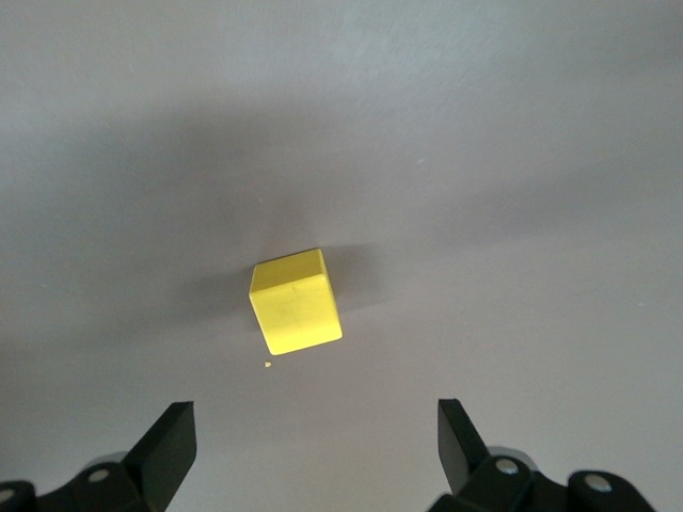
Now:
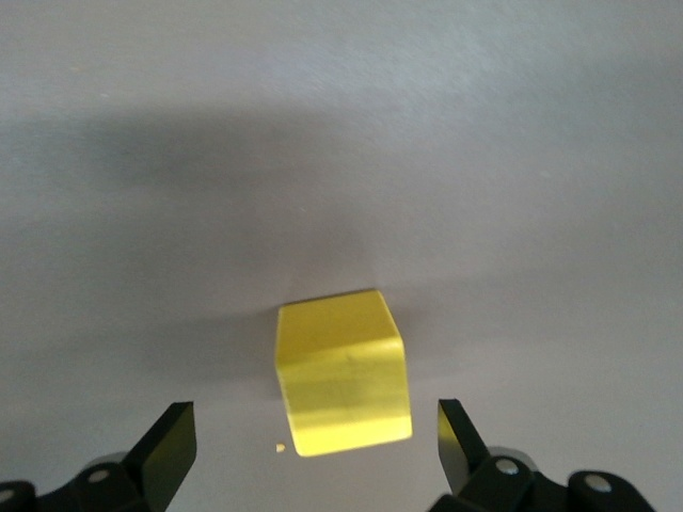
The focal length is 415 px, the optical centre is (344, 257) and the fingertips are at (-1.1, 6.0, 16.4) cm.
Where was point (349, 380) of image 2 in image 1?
[296, 303]
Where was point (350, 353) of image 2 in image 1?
[294, 285]
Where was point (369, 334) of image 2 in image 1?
[307, 274]
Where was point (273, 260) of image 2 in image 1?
[246, 235]
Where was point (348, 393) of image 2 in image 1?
[297, 311]
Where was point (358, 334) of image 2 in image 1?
[300, 274]
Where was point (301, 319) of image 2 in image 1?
[267, 271]
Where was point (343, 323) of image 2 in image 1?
[292, 270]
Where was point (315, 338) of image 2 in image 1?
[274, 280]
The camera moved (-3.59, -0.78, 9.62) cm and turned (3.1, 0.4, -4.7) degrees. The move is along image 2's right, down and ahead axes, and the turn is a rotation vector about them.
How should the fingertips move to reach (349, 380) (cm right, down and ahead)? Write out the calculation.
In image 1: (296, 303)
Lens distortion: small
With the camera's turn undone = (296, 303) rotated by (-3.1, -0.4, 4.7) degrees = (288, 322)
Shift in x = 288 - 349 = -61 px
Pixels from centre = 288 - 344 = -56 px
Depth = (focal length * move right - pixels from centre * move ahead) / shift = (415 * (-3.59) - (-56) * 9.62) / (-61) = (-1489.85 - (-538.72)) / (-61) = -951.13 / (-61) = 15.6 cm
Right of the camera = (x - centre x) * depth / focal length = (349 - 344) * 15.6 / 415 = 0.2 cm
Down from the camera = (y - centre y) * depth / focal length = (380 - 257) * 15.6 / 415 = 4.6 cm
From the fingertips = (right, down, depth) - fingertips = (0.2, 4.6, 15.6) - (-1.1, 6.0, 16.4) = (1.3, -1.4, -0.8) cm
Between the fingers? maybe
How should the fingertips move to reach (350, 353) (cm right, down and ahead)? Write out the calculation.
In image 1: (294, 285)
Lens distortion: small
With the camera's turn undone = (294, 285) rotated by (-3.1, -0.4, 4.7) degrees = (288, 303)
Shift in x = 288 - 350 = -62 px
Pixels from centre = 288 - 344 = -56 px
Depth = (focal length * move right - pixels from centre * move ahead) / shift = (415 * (-3.59) - (-56) * 9.62) / (-62) = (-1489.85 - (-538.72)) / (-62) = -951.13 / (-62) = 15.3 cm
Right of the camera = (x - centre x) * depth / focal length = (350 - 344) * 15.3 / 415 = 0.2 cm
Down from the camera = (y - centre y) * depth / focal length = (353 - 257) * 15.3 / 415 = 3.5 cm
From the fingertips = (right, down, depth) - fingertips = (0.2, 3.5, 15.3) - (-1.1, 6.0, 16.4) = (1.3, -2.5, -1.1) cm
Between the fingers? no
